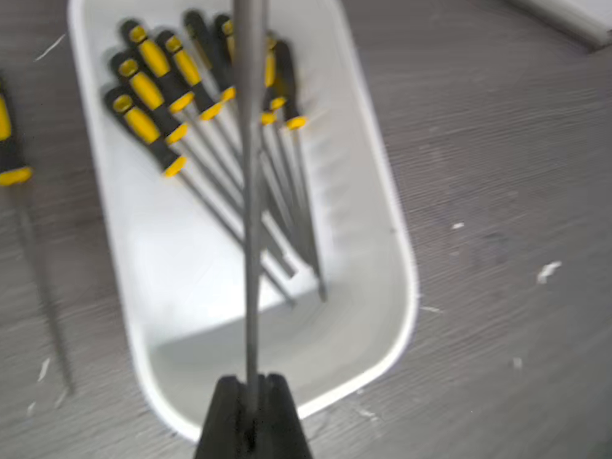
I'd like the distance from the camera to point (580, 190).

About 47.8 cm

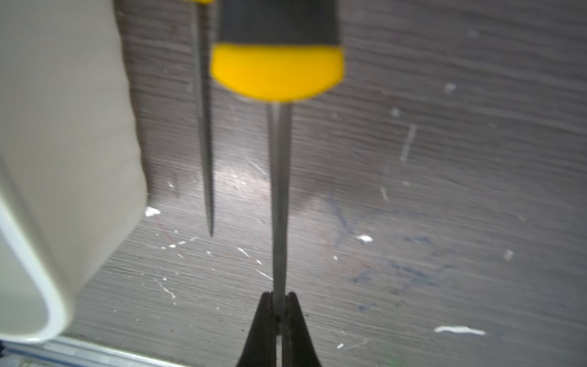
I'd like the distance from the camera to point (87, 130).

About 7.6 cm

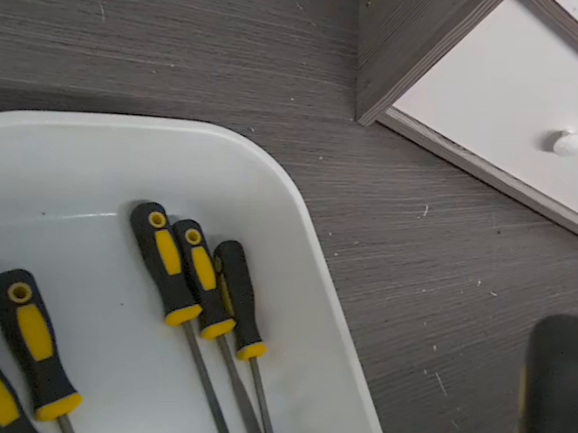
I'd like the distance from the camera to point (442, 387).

About 40.2 cm

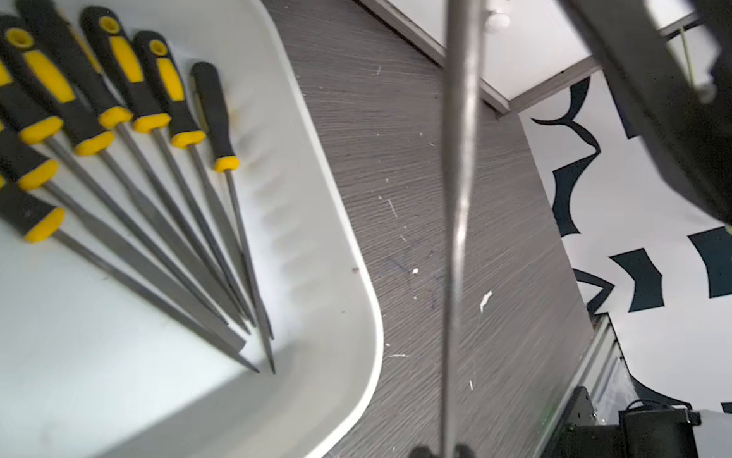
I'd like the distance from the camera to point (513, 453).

About 40.7 cm

